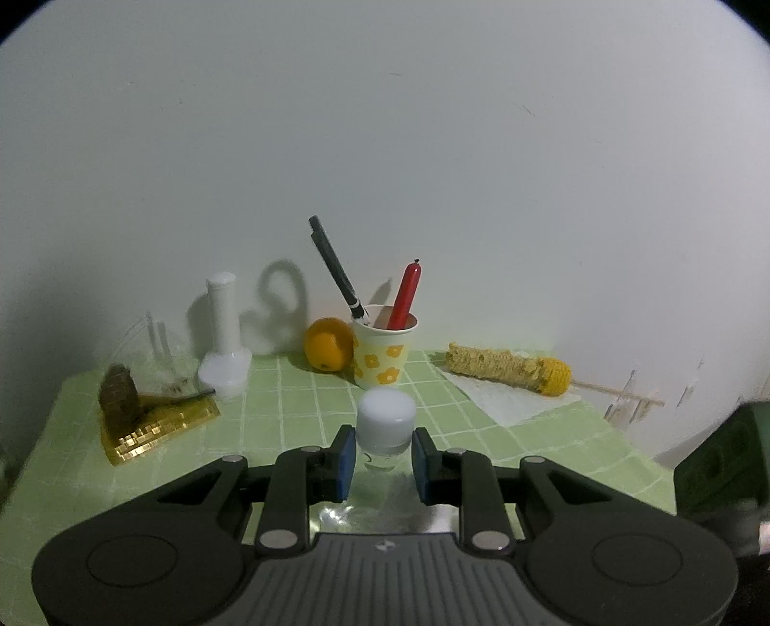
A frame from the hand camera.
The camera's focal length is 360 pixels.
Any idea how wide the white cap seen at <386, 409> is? 2.3 cm
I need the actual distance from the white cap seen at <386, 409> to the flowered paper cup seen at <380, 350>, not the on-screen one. 22.6 cm
